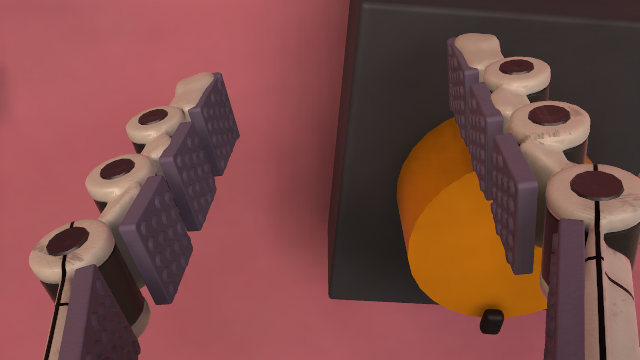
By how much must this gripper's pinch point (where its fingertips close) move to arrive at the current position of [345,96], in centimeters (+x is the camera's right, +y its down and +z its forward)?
(0.6, -1.4, 5.6)

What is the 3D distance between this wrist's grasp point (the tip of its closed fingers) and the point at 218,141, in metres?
0.033

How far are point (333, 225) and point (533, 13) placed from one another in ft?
0.368

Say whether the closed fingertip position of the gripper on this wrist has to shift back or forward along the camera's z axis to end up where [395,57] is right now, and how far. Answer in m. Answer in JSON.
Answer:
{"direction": "forward", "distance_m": 0.026}

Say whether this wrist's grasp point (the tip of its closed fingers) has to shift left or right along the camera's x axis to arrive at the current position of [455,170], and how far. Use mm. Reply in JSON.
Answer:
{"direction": "right", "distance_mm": 37}

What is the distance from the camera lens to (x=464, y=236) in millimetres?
173

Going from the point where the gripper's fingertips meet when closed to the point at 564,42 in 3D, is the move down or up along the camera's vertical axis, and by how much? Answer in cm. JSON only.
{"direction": "up", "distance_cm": 2.6}

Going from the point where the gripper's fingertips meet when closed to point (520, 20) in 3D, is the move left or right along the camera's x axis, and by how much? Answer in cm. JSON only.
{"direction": "right", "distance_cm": 5.8}

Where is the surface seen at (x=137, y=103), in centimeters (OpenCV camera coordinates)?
(-8.1, -3.4, 24.0)

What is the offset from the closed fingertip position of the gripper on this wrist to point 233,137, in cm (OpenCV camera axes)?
(-3.0, 0.5, 1.6)

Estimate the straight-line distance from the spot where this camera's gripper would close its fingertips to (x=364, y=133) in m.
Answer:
0.044

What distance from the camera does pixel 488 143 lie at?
0.379 feet

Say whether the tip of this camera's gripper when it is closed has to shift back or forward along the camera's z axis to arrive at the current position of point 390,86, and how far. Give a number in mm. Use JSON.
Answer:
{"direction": "forward", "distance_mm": 32}

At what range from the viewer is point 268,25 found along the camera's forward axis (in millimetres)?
220

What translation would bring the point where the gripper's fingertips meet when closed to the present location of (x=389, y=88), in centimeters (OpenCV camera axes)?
(1.9, -1.3, 3.2)

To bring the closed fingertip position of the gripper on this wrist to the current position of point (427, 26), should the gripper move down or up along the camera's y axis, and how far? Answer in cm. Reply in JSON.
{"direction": "up", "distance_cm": 3.0}

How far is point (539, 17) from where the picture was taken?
0.168 metres

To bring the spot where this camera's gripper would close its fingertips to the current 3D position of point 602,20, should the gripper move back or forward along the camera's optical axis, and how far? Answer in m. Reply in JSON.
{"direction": "forward", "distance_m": 0.020}

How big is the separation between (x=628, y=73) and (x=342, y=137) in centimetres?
9.9

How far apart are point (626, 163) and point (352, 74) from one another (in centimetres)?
10.6
